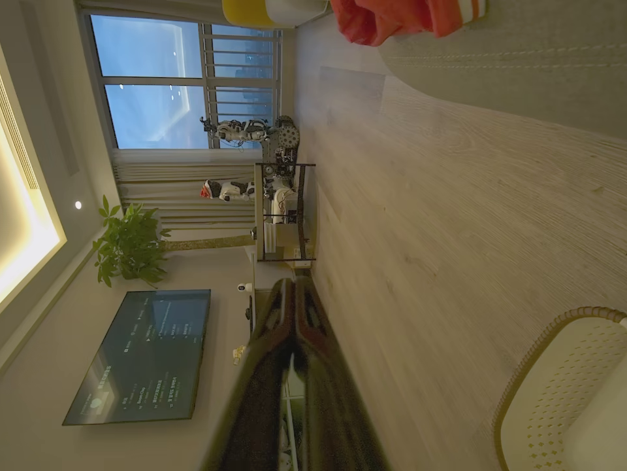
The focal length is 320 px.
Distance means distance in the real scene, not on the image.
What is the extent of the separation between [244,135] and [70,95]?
1876 millimetres

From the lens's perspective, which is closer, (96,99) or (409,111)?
(409,111)

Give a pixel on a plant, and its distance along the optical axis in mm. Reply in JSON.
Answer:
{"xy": [128, 244], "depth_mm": 3065}

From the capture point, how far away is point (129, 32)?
10.472 ft

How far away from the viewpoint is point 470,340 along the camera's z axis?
772 mm

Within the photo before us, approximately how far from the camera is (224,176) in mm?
3762

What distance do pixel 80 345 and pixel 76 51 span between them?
2770 mm

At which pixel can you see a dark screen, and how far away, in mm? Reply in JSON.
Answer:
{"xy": [147, 356], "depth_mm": 2191}

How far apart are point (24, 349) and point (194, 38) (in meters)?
3.26

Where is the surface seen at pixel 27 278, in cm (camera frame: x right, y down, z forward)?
(-238.0, 35.8, 252.7)

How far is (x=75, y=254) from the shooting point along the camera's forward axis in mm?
3304

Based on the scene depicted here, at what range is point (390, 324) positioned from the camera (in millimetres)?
1217

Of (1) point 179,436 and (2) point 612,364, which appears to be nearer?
(2) point 612,364

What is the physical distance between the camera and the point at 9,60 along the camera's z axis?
99.59 inches

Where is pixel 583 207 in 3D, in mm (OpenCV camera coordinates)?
(398, -42, 501)

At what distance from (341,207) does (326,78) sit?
0.86 meters

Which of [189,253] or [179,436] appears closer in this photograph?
[179,436]

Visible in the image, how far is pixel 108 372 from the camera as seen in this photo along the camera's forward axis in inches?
82.33

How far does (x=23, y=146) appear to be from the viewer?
8.678 ft
